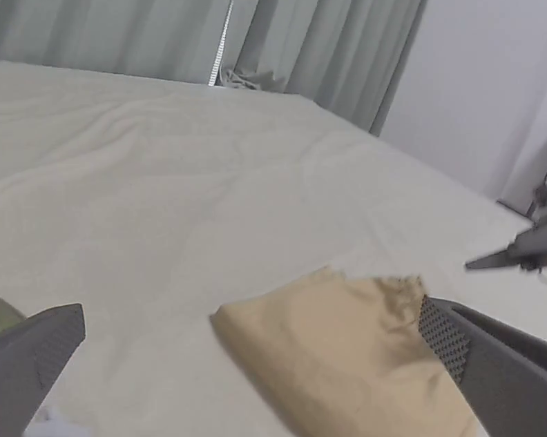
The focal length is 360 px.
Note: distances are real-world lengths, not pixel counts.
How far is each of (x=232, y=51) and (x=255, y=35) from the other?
13.0 cm

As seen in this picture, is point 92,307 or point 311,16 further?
point 311,16

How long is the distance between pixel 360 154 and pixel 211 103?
1.690ft

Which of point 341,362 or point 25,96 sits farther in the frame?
point 25,96

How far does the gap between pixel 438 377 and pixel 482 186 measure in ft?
6.608

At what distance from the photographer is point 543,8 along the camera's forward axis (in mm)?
1519

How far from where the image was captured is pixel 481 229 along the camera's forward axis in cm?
88.1

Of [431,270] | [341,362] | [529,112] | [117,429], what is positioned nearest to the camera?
[117,429]

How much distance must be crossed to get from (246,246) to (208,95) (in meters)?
0.844

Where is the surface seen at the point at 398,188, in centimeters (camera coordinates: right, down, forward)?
(33.8, -7.2, 95.0)

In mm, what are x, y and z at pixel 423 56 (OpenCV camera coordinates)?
(946, -953, 1976)

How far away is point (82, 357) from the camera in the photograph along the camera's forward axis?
0.290m

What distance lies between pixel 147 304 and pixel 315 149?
2.471ft

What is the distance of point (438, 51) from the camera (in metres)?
1.915

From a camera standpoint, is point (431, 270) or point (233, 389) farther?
point (431, 270)

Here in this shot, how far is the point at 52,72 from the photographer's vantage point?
2.823 feet

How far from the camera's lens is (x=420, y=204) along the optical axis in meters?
0.907

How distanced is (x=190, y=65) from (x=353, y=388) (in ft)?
4.100

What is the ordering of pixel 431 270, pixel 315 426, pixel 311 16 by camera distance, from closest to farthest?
pixel 315 426
pixel 431 270
pixel 311 16

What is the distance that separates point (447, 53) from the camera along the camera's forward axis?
1.892m

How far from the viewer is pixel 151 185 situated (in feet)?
1.839

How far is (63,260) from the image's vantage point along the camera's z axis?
0.365 m

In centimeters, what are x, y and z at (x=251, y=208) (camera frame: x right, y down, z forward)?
(-3.7, -1.7, 61.1)
